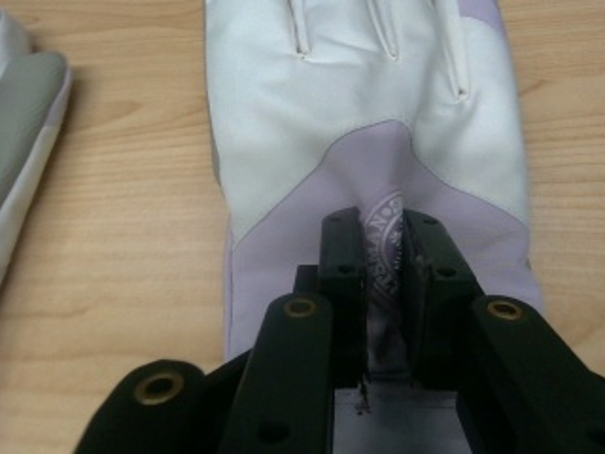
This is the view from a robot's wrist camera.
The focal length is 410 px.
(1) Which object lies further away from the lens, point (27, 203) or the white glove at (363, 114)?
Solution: point (27, 203)
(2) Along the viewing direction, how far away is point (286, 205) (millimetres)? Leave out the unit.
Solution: 97
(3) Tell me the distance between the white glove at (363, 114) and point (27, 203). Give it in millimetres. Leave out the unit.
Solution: 146
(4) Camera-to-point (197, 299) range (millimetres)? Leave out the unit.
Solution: 153
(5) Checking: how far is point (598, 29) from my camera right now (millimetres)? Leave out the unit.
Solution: 178
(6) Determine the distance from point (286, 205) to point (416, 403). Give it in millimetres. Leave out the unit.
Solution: 52
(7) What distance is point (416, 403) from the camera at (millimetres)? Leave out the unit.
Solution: 86
